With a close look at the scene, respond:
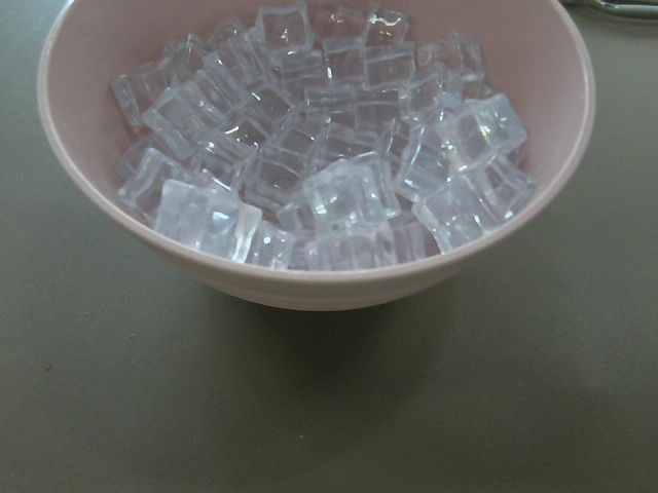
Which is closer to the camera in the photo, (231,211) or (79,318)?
(231,211)

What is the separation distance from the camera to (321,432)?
201 millimetres

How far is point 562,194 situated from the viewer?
0.27 meters

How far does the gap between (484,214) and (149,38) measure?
0.17 meters

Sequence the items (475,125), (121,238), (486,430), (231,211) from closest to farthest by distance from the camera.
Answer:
(231,211) < (475,125) < (486,430) < (121,238)

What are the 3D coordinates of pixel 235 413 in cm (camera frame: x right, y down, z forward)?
(-4.0, 7.0, 20.3)

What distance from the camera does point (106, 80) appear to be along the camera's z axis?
0.20 m

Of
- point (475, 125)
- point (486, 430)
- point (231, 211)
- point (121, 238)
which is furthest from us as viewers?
point (121, 238)

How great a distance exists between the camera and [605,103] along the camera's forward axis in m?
0.30

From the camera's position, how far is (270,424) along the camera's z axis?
202 mm

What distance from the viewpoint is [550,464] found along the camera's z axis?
0.648ft

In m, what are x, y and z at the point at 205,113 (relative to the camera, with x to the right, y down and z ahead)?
(-0.053, -0.058, 0.202)

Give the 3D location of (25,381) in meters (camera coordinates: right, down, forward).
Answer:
(-0.132, 0.058, 0.207)

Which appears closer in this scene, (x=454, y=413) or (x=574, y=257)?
(x=454, y=413)

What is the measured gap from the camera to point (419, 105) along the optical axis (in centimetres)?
21.8

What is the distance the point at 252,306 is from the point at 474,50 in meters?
0.16

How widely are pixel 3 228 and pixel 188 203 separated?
158 mm

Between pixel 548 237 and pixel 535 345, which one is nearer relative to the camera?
pixel 535 345

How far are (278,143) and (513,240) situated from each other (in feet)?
0.43

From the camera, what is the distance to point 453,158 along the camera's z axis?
0.18 m

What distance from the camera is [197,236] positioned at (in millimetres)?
145

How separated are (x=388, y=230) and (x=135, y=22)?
14.8cm

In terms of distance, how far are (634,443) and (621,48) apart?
26.6cm
